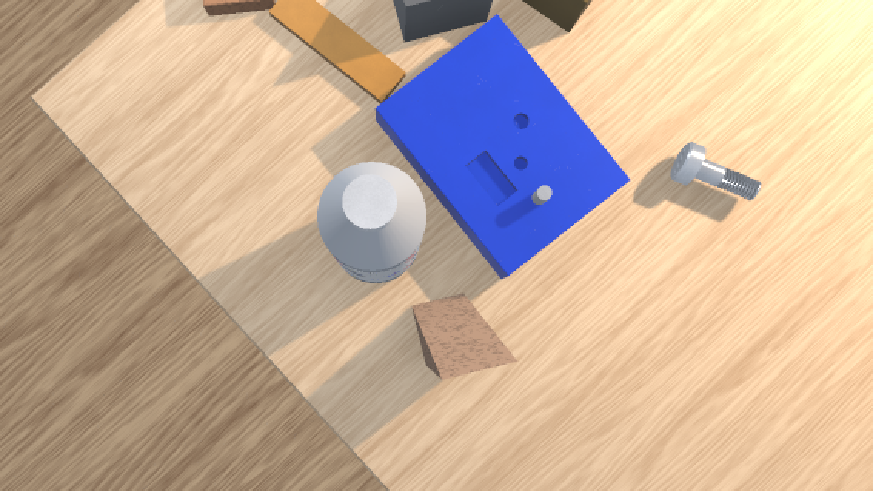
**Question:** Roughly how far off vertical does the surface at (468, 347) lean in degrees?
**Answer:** 15

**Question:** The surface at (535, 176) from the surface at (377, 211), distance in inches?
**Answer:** 7.0

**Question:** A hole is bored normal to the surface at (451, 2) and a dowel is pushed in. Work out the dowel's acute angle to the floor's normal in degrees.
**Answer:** 89

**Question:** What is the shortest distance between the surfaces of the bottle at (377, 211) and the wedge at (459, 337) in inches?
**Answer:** 0.9

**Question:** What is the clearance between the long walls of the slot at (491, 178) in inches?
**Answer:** 0.7

